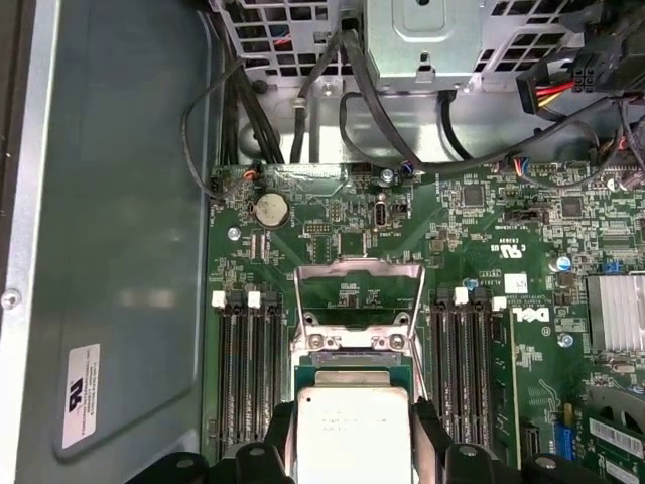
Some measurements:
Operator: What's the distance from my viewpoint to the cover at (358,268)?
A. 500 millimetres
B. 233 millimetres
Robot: B
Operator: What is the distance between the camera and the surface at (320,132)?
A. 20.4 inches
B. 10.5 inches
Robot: B
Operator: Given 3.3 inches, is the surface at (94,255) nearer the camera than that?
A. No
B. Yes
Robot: A
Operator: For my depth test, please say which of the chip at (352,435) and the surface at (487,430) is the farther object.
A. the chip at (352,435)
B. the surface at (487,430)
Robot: B
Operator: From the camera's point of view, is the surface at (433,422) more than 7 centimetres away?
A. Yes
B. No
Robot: A
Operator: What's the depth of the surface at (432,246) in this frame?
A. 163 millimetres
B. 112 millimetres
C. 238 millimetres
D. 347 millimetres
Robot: C
